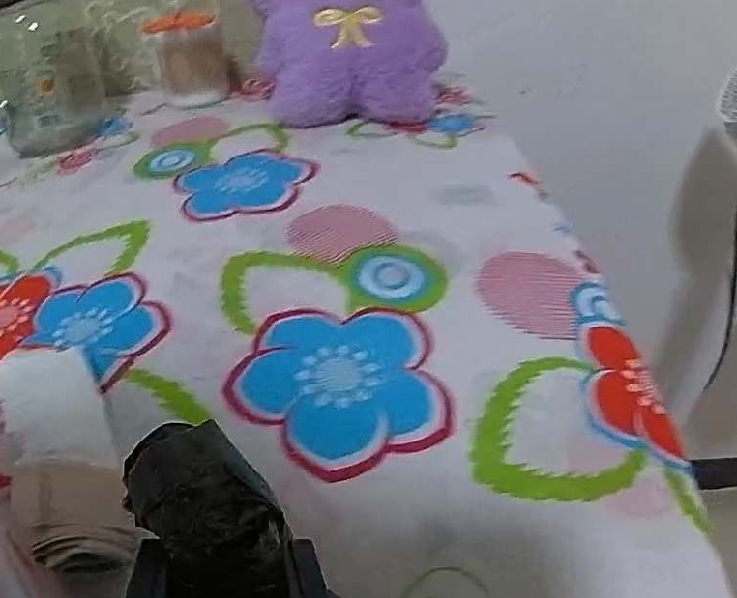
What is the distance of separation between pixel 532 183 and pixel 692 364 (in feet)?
1.994

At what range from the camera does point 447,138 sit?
40.0 centimetres

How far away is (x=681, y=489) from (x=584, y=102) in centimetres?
49.1

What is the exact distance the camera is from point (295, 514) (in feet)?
0.550

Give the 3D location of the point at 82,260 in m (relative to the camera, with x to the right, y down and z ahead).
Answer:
(-0.144, -0.024, 0.281)

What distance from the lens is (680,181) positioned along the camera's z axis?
62.6 cm

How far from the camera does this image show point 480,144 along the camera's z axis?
1.293ft

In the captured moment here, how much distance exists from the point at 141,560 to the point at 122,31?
53.6 centimetres

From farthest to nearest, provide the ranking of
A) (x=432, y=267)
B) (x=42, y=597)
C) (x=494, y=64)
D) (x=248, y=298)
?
(x=494, y=64)
(x=432, y=267)
(x=248, y=298)
(x=42, y=597)

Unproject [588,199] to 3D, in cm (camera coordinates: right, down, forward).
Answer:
(25.1, -11.8, 63.8)

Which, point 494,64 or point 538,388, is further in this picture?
point 494,64

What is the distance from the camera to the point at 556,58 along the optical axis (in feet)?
1.785

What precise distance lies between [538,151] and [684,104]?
0.619 ft

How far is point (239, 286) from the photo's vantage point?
0.259 m

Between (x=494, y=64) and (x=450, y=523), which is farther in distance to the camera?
(x=494, y=64)

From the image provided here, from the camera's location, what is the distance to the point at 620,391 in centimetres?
21.4

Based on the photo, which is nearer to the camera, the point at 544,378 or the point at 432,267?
the point at 544,378

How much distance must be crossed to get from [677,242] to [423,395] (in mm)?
606

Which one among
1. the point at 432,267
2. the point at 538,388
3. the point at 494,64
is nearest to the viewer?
the point at 538,388

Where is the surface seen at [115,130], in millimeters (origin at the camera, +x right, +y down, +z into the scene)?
(-194, -143, 438)

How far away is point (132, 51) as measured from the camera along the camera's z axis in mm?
508

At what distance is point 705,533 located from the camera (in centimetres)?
16.5

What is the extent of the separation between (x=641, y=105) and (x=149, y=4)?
49.8cm
